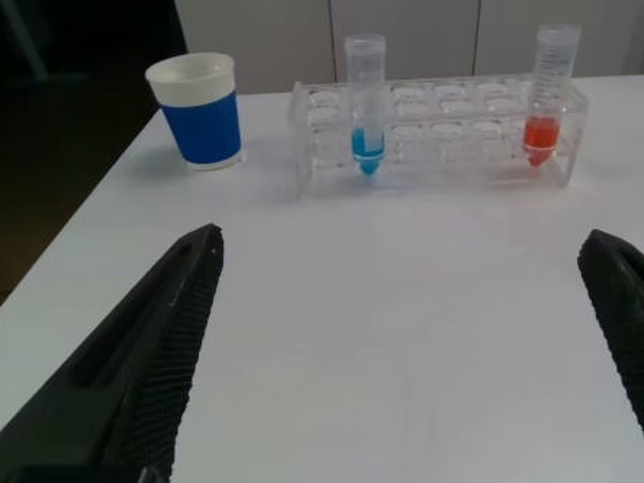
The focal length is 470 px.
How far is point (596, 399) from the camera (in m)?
0.250
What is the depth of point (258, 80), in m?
1.256
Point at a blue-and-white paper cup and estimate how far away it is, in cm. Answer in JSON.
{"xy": [209, 100], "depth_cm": 41.3}
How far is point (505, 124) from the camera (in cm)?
39.0
